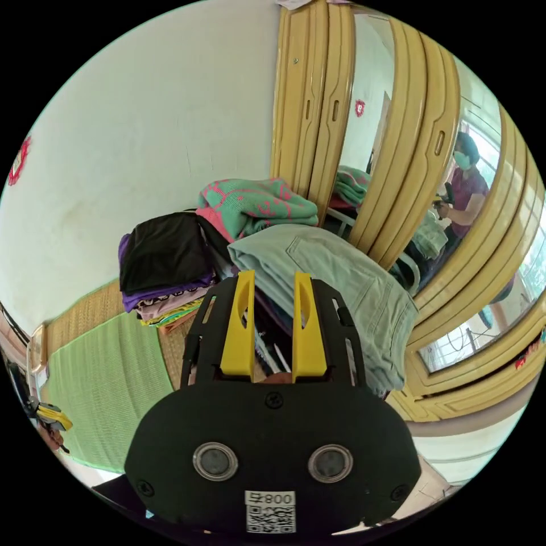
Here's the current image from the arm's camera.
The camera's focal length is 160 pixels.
<question>Of the spot at (166, 178) and the spot at (162, 358), which sits deeper in the scene?</question>
<answer>That would be the spot at (166, 178).</answer>
<question>Between the spot at (350, 222) and the spot at (164, 270), what's the distance?</question>
<answer>It's about 0.841 meters.</answer>
<question>Nearer to camera: the spot at (172, 335), or the spot at (156, 382)?</question>
<answer>I'd say the spot at (156, 382).</answer>
